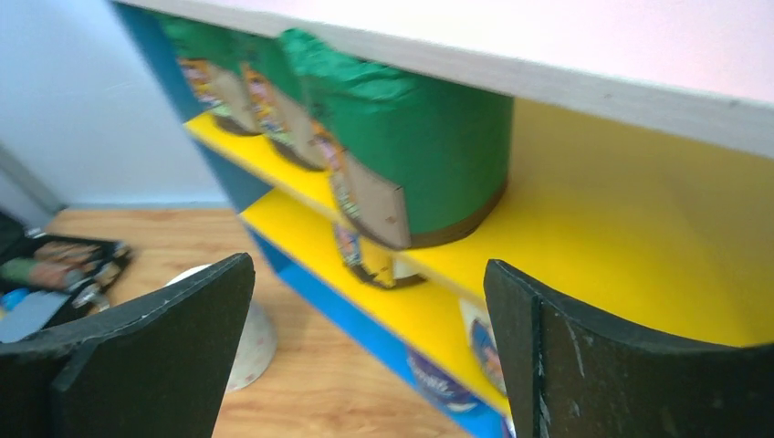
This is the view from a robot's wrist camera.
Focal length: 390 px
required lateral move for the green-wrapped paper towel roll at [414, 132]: right
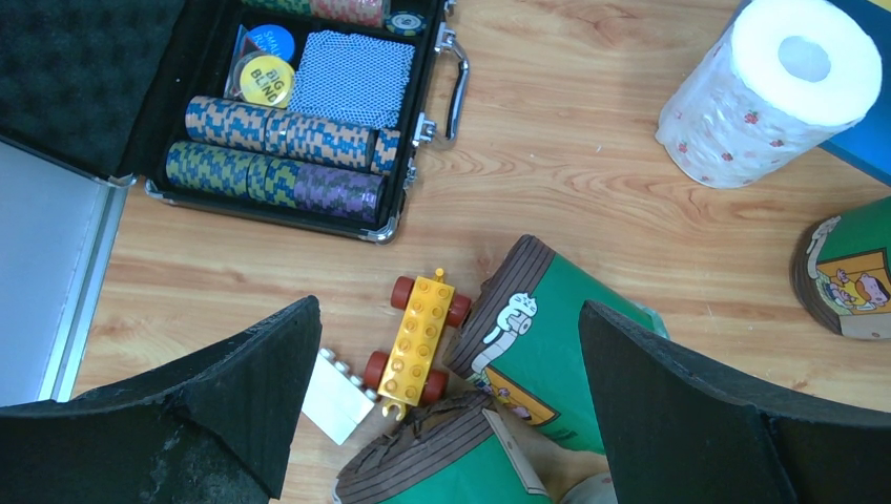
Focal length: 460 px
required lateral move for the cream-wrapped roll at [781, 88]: right
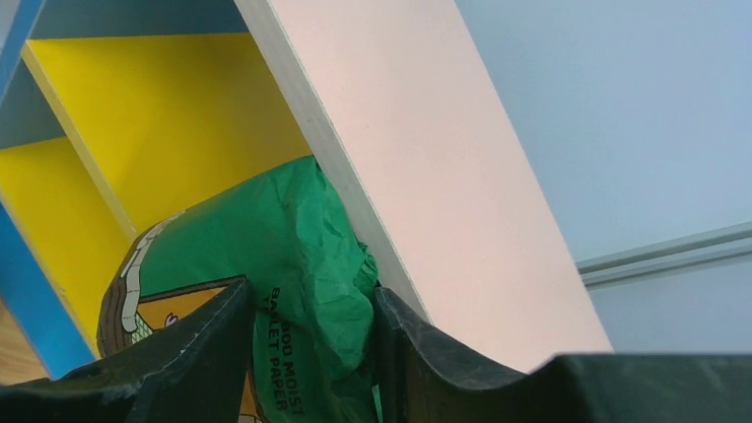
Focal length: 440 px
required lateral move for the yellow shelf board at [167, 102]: left
